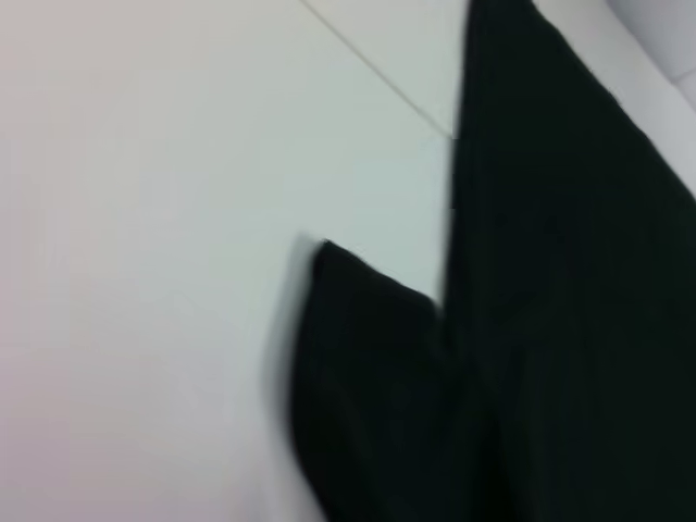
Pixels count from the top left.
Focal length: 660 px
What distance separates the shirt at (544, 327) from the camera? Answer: Estimated at 14.7 in.
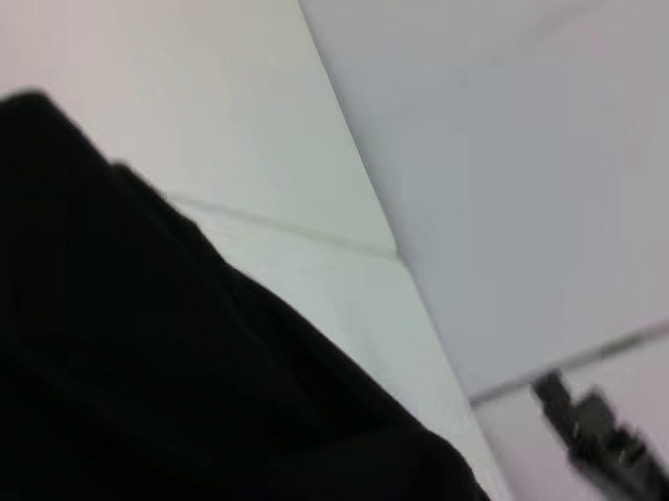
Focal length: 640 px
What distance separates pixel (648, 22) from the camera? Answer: Estimated at 26.3 in.
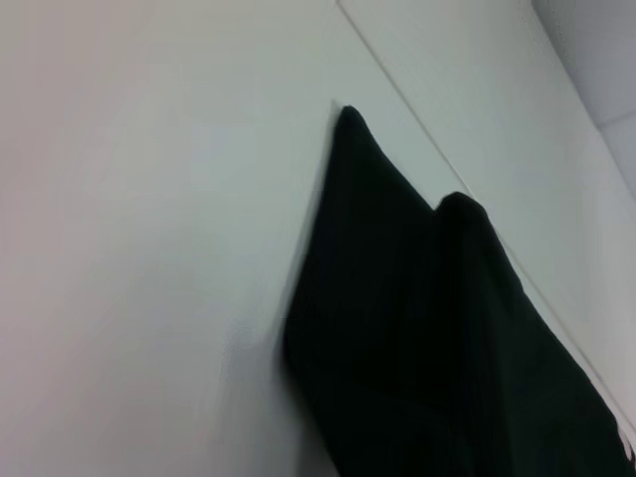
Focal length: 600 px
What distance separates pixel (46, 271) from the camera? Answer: Estimated at 5.5 in.
